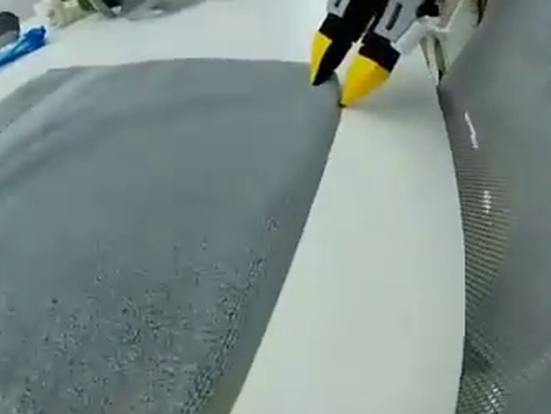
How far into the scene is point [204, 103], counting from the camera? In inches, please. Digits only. 10.9
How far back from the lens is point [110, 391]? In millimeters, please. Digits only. 111
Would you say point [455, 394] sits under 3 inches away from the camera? no
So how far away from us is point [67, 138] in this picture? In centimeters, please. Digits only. 24.6
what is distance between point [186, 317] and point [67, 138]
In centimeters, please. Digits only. 19.8
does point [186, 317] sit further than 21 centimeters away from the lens no
